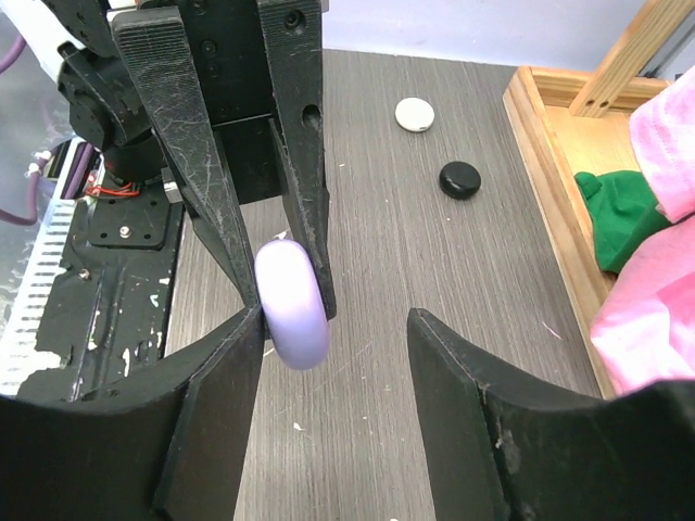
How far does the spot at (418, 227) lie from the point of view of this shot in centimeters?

46.9 centimetres

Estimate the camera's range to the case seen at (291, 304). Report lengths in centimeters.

14.4 centimetres

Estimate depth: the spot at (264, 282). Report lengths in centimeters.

14.8 centimetres

